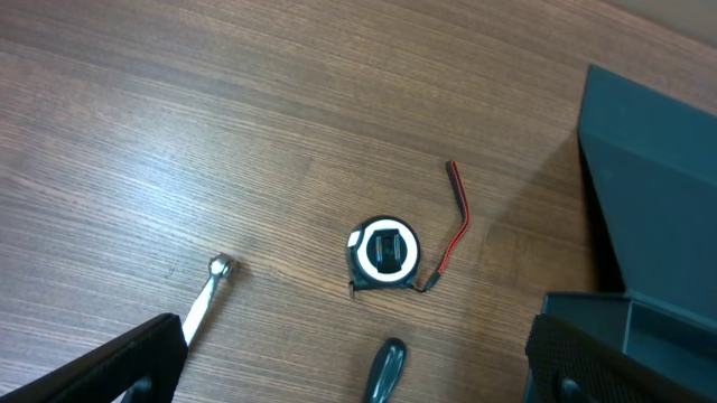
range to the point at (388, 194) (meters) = 0.308
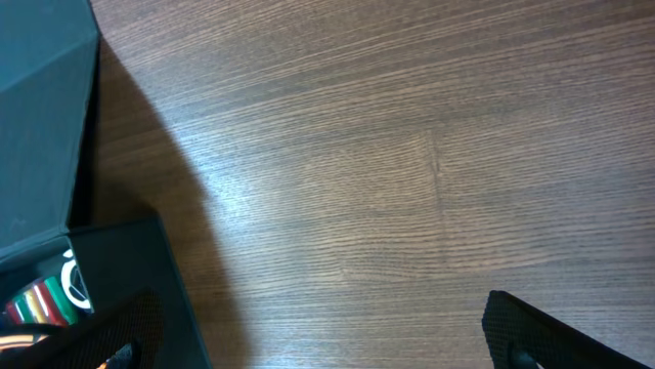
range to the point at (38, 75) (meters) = 0.306
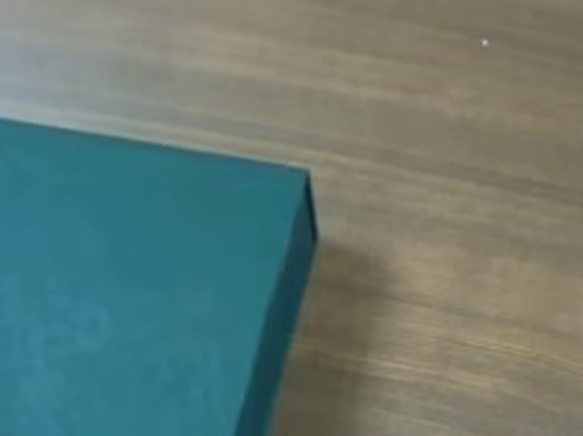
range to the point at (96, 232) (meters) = 0.483
